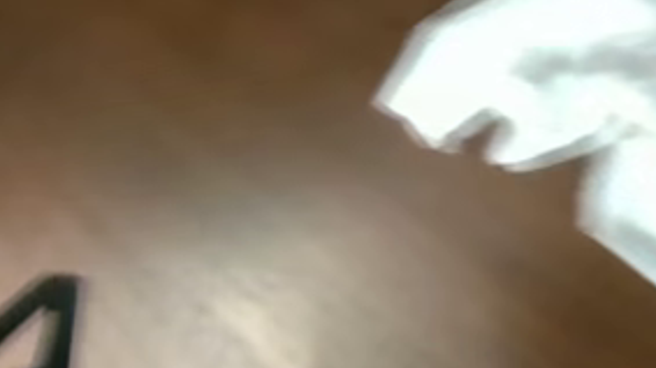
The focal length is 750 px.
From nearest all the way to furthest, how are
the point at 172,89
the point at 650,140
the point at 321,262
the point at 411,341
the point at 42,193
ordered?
the point at 650,140
the point at 411,341
the point at 321,262
the point at 172,89
the point at 42,193

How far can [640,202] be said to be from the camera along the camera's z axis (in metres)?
0.312

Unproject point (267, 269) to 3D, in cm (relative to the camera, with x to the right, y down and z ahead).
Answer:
(-3.4, 5.1, 45.8)

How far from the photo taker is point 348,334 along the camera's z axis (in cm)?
41.5

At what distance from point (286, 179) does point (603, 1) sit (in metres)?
0.210

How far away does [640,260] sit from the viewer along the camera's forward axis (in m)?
0.310

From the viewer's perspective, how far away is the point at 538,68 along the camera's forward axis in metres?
0.338

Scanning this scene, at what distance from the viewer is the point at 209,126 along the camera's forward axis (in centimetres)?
49.9

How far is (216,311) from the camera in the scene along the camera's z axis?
1.591ft

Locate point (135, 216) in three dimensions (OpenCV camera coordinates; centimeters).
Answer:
(-13.2, 2.2, 54.5)

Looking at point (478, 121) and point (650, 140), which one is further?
point (478, 121)

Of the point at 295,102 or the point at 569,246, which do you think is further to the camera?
the point at 295,102

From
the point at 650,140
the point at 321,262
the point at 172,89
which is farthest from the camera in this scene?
the point at 172,89

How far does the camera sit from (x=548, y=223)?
1.117 ft

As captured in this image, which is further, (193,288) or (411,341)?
(193,288)

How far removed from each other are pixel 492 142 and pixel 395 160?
5.9 cm

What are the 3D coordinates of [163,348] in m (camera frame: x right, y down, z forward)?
(-0.107, 0.109, 0.517)

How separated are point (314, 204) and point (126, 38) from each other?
0.221m

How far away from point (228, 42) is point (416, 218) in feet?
0.606

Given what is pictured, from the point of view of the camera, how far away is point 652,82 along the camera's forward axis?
31.0 centimetres

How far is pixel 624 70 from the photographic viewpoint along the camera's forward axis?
318mm

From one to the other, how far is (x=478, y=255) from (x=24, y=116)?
0.438 meters

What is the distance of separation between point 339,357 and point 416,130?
0.132m
